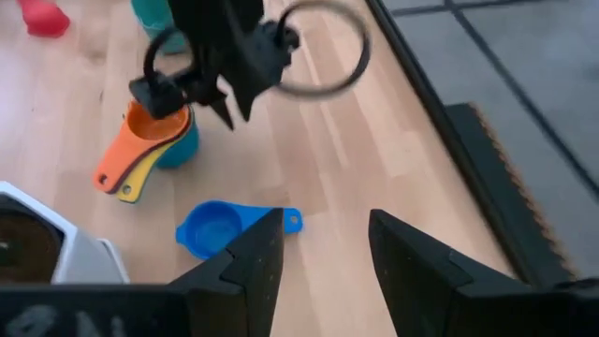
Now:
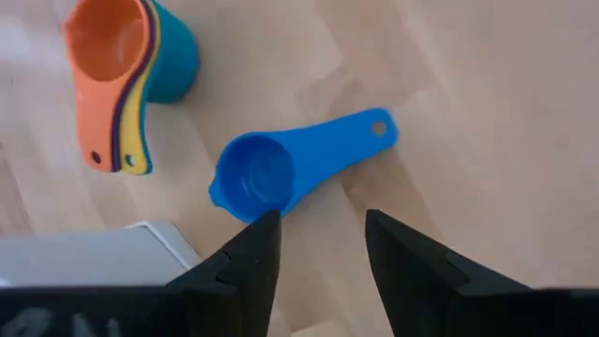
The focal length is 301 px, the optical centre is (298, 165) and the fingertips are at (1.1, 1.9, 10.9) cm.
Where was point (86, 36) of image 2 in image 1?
[144, 111]
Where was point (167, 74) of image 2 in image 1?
[174, 154]
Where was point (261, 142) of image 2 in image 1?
[222, 210]
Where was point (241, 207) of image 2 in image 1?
[195, 247]
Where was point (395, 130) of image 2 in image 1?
[301, 224]
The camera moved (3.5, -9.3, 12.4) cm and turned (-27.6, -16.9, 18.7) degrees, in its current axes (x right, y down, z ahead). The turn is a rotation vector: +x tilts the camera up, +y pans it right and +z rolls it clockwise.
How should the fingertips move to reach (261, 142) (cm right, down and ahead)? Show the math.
In image 1: (222, 210)
Lens distortion: small
Without the rotation = (222, 210) rotated by (27.6, 16.9, -18.7) degrees = (306, 71)
Shift in y = 71 - 142 = -71 px
Pixels from centre = 71 - 165 = -94 px
Depth = (focal length * move down - pixels from centre * move ahead) / shift = (301 * (-9.3) - (-94) * 12.4) / (-71) = (-2799.3 - (-1165.6)) / (-71) = -1633.7 / (-71) = 23.0 cm
Right of the camera = (x - centre x) * depth / focal length = (261 - 298) * 23.0 / 301 = -2.8 cm
Down from the camera = (y - centre y) * depth / focal length = (142 - 165) * 23.0 / 301 = -1.8 cm
From the fingertips = (right, down, depth) - fingertips = (-2.8, -1.8, 23.0) - (1.1, 1.9, 10.9) = (-3.9, -3.7, 12.1) cm
Between the fingers? no
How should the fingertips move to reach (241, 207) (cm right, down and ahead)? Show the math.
In image 1: (195, 247)
Lens distortion: small
Without the rotation = (195, 247) rotated by (27.6, 16.9, -18.7) degrees = (295, 113)
Shift in y = 113 - 207 = -94 px
Pixels from centre = 113 - 165 = -52 px
Depth = (focal length * move down - pixels from centre * move ahead) / shift = (301 * (-9.3) - (-52) * 12.4) / (-94) = (-2799.3 - (-644.8)) / (-94) = -2154.5 / (-94) = 22.9 cm
Right of the camera = (x - centre x) * depth / focal length = (241 - 298) * 22.9 / 301 = -4.3 cm
Down from the camera = (y - centre y) * depth / focal length = (207 - 165) * 22.9 / 301 = 3.2 cm
From the fingertips = (right, down, depth) - fingertips = (-4.3, 3.2, 22.9) - (1.1, 1.9, 10.9) = (-5.4, 1.3, 12.0) cm
Between the fingers? no
